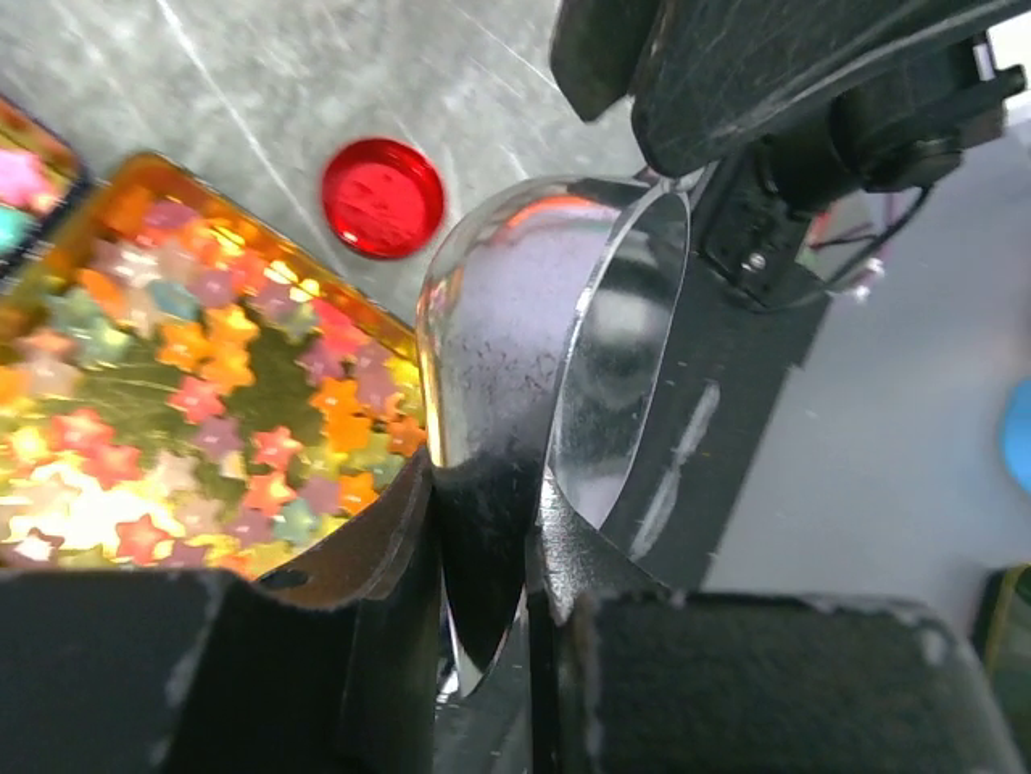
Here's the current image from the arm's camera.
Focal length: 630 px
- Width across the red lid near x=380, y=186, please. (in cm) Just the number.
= 6.3
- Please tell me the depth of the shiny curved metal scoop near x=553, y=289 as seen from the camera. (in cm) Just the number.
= 9.2
